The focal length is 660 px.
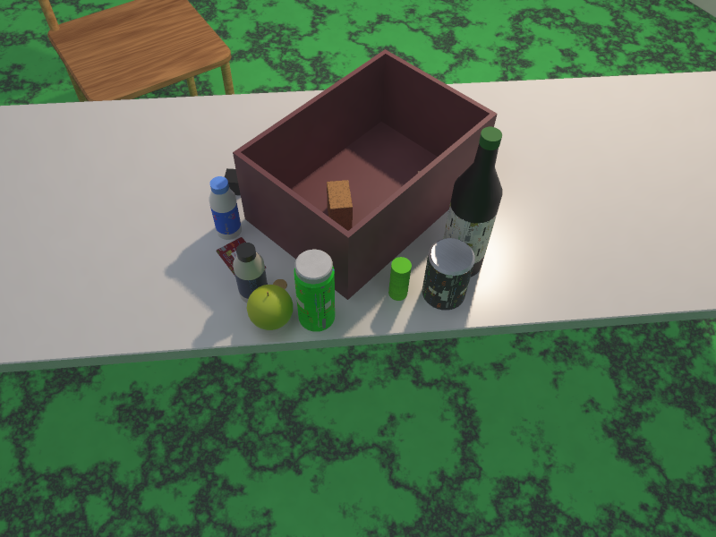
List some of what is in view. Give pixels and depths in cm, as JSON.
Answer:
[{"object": "bottle", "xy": [477, 199], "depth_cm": 99.9}, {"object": "can", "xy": [447, 273], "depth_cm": 103.0}, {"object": "jar", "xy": [315, 290], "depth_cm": 98.4}, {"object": "box", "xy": [340, 203], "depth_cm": 115.6}]

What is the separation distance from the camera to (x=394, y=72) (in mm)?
1264

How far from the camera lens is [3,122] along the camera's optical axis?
1365 millimetres

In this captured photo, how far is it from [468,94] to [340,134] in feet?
1.099

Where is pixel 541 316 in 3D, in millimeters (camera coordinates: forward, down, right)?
(1115, 80, 307)

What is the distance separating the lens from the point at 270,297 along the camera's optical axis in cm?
104.4

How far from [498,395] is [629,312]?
0.779 metres

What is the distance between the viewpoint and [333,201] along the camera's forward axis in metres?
1.158

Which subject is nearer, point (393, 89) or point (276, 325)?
point (276, 325)

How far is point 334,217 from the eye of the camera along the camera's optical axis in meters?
1.169

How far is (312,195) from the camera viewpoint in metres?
1.259

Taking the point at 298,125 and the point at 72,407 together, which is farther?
the point at 72,407

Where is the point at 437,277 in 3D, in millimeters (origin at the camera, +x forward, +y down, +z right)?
(1049, 15, 125)

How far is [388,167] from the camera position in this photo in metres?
1.306

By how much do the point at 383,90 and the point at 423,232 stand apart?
12.30 inches

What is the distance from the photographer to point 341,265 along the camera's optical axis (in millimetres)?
1062

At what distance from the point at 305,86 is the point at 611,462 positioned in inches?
68.08

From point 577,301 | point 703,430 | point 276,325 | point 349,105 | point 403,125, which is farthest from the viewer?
point 703,430
